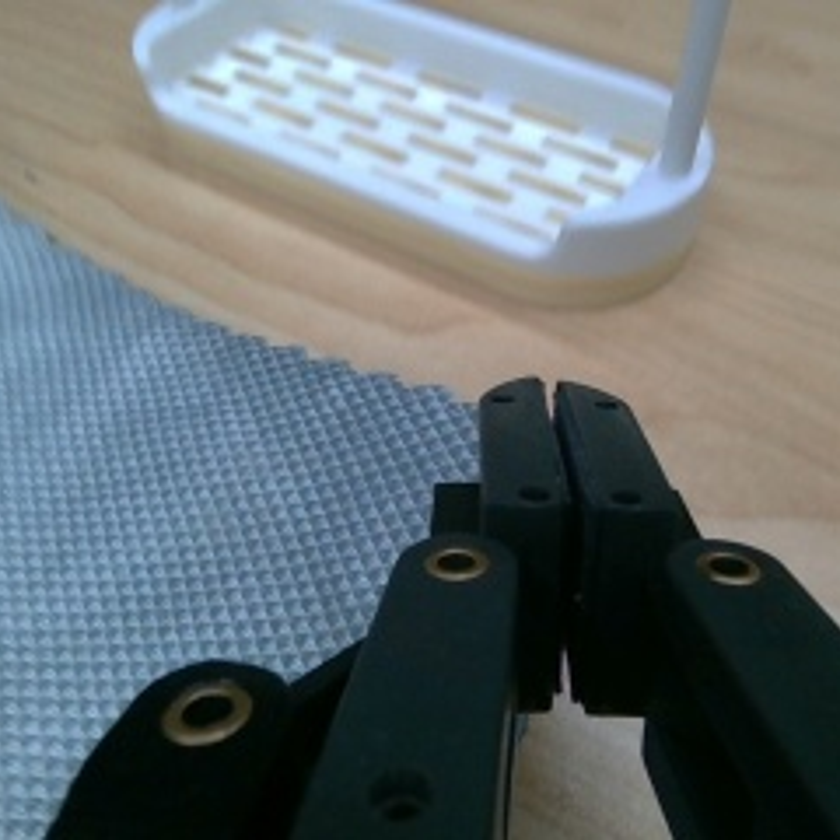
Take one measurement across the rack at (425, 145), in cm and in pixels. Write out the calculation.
Physical size: about 13.1 cm
Edge pixels: (215, 152), (715, 152)
Size in pixels = 715 - 215 = 500 px
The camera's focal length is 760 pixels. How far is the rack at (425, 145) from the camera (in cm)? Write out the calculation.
Distance from the camera = focal length * physical size / size in pixels = 760 * 13.1 / 500 = 19.9 cm
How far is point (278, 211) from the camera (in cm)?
20.3
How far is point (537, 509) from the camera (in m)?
0.08
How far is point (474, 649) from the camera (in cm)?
6.1
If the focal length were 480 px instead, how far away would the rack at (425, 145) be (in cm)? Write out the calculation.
Distance from the camera = focal length * physical size / size in pixels = 480 * 13.1 / 500 = 12.6 cm
